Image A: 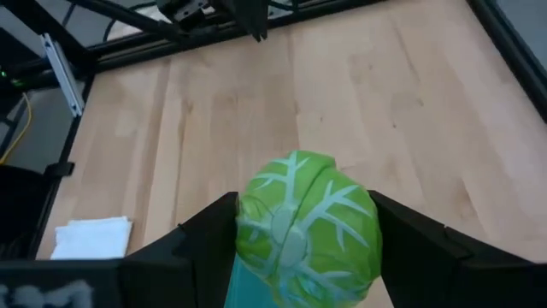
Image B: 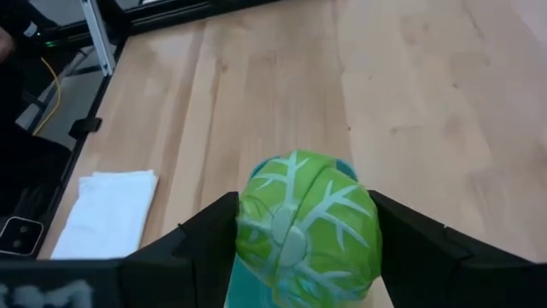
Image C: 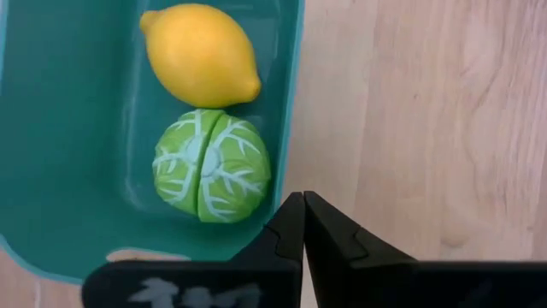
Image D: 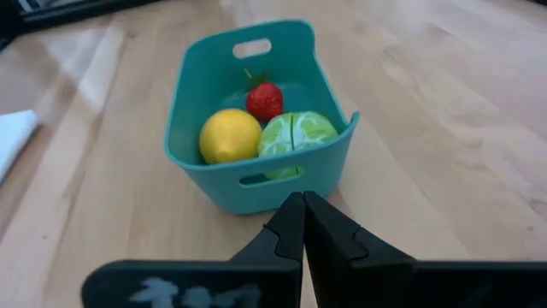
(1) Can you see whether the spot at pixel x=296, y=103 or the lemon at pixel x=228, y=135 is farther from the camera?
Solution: The spot at pixel x=296, y=103
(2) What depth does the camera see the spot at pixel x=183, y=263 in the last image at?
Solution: 35 millimeters
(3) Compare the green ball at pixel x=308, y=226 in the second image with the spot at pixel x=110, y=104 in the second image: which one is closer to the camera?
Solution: The green ball at pixel x=308, y=226 in the second image
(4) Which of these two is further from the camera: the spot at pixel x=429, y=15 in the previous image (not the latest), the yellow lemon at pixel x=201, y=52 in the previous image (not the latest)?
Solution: The spot at pixel x=429, y=15 in the previous image (not the latest)
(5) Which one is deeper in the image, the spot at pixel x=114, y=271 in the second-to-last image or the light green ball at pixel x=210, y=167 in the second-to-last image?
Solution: The light green ball at pixel x=210, y=167 in the second-to-last image
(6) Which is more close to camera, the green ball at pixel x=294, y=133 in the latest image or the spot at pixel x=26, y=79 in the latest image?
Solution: The green ball at pixel x=294, y=133 in the latest image
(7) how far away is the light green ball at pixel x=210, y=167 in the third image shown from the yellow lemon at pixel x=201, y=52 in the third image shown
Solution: 46 millimeters
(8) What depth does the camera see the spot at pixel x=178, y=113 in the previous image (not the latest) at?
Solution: 151 millimeters
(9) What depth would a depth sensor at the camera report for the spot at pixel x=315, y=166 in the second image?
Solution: 87 millimeters
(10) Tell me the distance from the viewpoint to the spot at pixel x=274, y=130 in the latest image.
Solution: 168 millimeters
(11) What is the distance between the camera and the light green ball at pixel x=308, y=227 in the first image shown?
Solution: 76 millimeters
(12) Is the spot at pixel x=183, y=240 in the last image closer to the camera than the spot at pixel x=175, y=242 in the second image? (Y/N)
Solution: N
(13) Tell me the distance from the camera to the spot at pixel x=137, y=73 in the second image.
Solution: 509 millimeters
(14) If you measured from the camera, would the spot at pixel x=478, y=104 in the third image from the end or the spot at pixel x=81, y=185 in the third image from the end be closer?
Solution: The spot at pixel x=478, y=104 in the third image from the end
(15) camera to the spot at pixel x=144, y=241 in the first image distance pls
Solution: 387 millimeters
